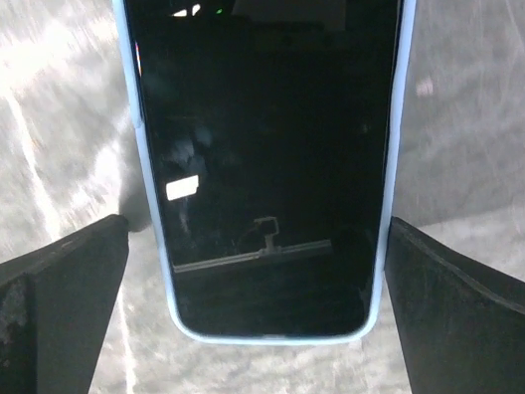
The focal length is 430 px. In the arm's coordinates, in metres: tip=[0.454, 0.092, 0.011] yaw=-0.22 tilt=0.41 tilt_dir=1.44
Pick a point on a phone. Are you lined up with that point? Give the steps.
Phone: pixel (264, 26)
Going straight down, the gripper lands at: (251, 223)
Offset right in the image ≈ 0.005 m
Offset up in the image ≈ 0.066 m
Image right, in the arm's axes = (cos(yaw), sin(yaw)) = (cos(-0.22), sin(-0.22)) = (0.976, -0.218)
Image up, in the arm's axes = (-sin(yaw), cos(yaw)) = (0.218, 0.976)
Move = offset right * image right + offset up * image up = 0.005 * (0.976, -0.218) + 0.066 * (0.218, 0.976) = (0.019, 0.063) m
Target = tip + move = (0.454, 0.092) + (0.019, 0.063) = (0.473, 0.155) m
Distance to move = sqrt(0.019^2 + 0.063^2) = 0.066 m
Lined up (within 0.02 m)? 0.066 >= 0.02, so no
